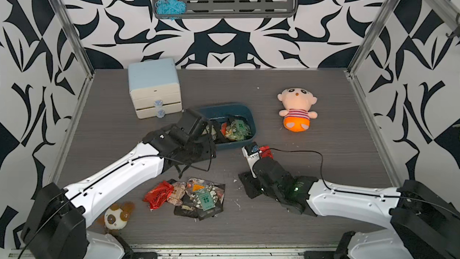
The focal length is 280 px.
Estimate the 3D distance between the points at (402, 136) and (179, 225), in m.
0.808
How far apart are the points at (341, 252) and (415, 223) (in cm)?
27.2
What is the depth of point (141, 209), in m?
0.857
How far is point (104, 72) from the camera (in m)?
1.235
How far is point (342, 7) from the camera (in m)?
1.043
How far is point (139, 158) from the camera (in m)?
0.530
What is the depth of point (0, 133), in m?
0.771
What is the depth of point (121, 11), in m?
1.031
